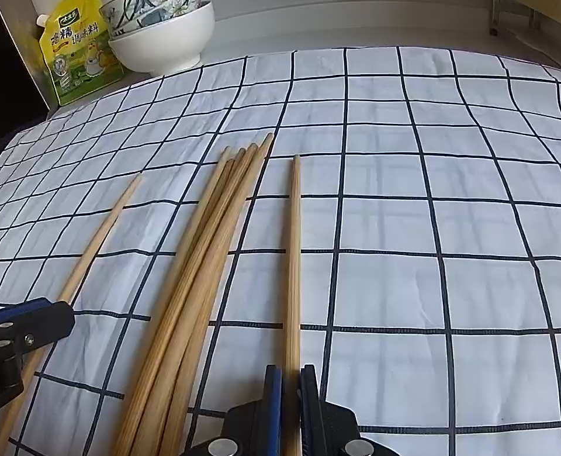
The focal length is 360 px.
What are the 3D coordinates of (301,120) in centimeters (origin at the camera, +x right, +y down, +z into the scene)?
(1.4, -7.8, 25.1)

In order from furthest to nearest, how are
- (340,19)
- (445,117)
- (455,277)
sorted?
(340,19)
(445,117)
(455,277)

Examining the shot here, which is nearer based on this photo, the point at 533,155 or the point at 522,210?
the point at 522,210

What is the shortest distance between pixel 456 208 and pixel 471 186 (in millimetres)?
22

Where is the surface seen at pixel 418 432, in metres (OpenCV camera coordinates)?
(0.046, 0.066, 0.098)

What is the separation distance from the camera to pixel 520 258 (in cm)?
13.8

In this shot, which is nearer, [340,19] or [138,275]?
[138,275]

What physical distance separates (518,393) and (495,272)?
0.06 meters

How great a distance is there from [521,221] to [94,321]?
0.22 meters

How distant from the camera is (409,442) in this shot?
9.7 cm

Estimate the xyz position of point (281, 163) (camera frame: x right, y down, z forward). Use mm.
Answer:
(1, -39, 215)

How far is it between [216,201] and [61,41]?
0.48 m

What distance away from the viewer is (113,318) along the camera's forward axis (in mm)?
156

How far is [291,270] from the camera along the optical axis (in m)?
0.15

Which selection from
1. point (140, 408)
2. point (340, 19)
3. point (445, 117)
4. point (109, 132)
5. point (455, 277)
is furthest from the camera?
point (340, 19)

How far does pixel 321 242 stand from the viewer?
0.17 m

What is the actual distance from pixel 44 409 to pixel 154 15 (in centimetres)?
37.8

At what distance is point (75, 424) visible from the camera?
0.12 metres

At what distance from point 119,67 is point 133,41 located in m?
0.14

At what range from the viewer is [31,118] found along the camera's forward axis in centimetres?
46.2

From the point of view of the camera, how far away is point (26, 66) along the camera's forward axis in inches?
15.76

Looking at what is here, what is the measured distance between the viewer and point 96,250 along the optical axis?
19.5 centimetres

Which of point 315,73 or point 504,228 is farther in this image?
point 315,73
